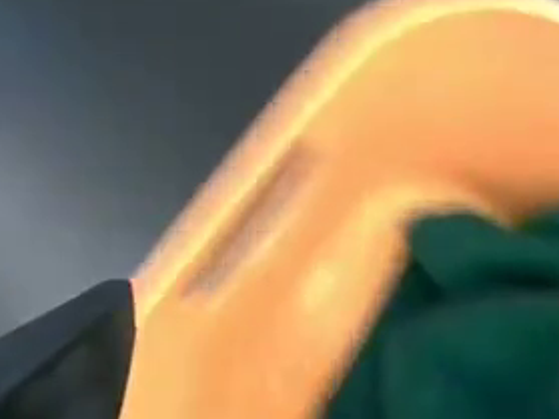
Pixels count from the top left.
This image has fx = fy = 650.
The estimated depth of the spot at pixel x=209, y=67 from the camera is 308 millimeters.
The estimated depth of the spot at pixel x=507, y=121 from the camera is 212 millimeters.
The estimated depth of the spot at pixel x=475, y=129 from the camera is 221 millimeters.
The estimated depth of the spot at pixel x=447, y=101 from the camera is 213 millimeters.
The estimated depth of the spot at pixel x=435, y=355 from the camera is 224 millimeters.
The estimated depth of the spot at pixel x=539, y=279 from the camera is 222 millimeters.
